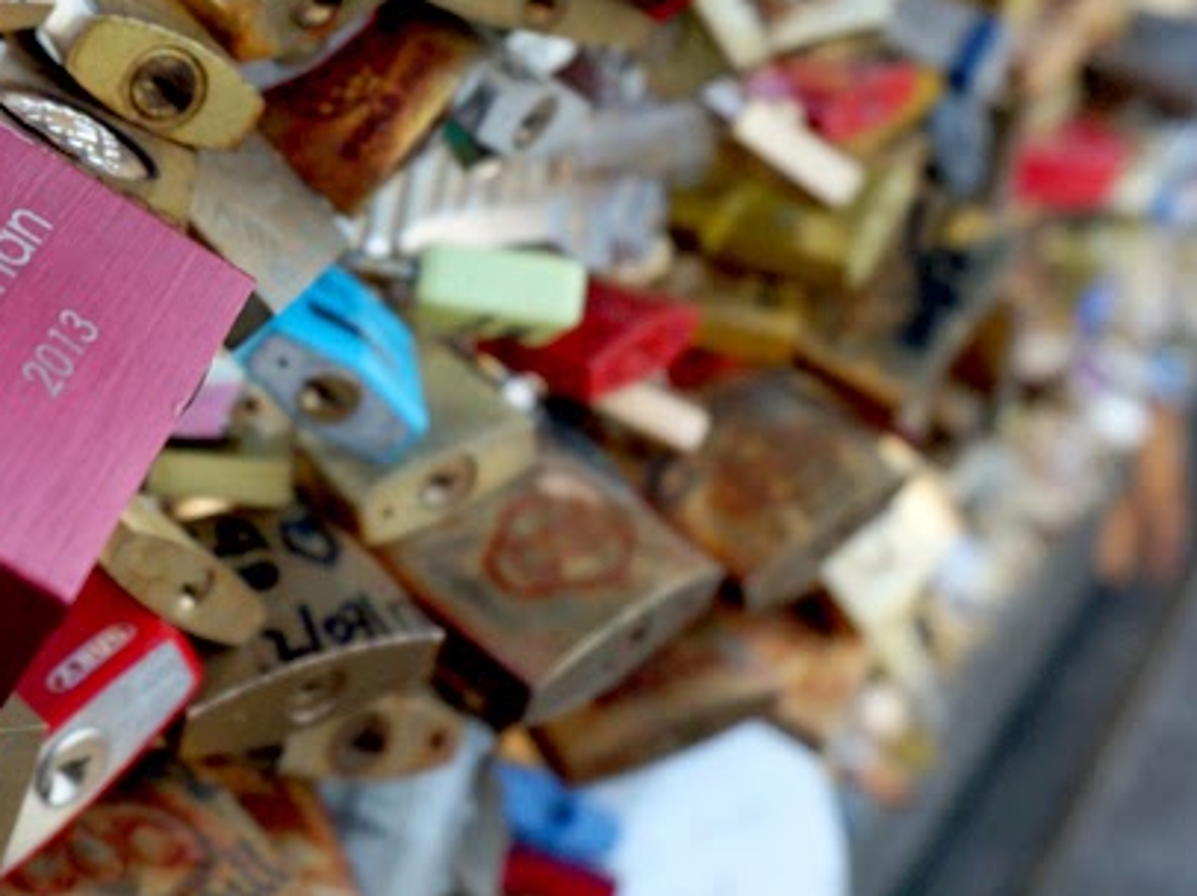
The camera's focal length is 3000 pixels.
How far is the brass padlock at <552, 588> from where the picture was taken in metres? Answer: 0.413 m.
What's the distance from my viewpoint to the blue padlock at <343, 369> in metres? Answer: 0.369 m.
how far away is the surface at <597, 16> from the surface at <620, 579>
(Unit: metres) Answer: 0.089 m.
